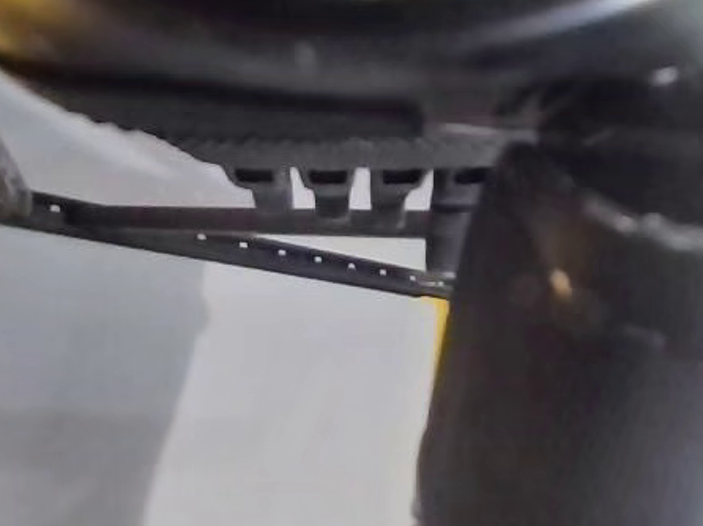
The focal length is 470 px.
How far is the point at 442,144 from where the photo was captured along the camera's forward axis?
0.06 meters

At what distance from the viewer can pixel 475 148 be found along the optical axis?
2.42 inches

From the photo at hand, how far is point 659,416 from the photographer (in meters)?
0.05

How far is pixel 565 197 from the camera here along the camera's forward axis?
0.158ft

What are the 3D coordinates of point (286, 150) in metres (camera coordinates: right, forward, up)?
(-0.009, 0.067, 0.016)

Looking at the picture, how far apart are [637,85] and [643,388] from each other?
32 mm

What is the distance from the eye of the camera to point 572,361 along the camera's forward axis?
0.163 ft

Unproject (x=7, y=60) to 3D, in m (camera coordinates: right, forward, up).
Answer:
(-0.037, 0.053, 0.022)

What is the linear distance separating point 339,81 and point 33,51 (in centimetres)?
3.2

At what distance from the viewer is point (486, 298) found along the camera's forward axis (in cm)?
5.8

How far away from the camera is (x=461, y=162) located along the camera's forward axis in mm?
68

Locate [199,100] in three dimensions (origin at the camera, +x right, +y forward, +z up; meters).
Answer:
(-0.017, 0.055, 0.019)

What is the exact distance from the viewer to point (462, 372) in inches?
2.46

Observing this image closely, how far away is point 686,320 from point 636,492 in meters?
0.02

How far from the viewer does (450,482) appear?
2.55 inches
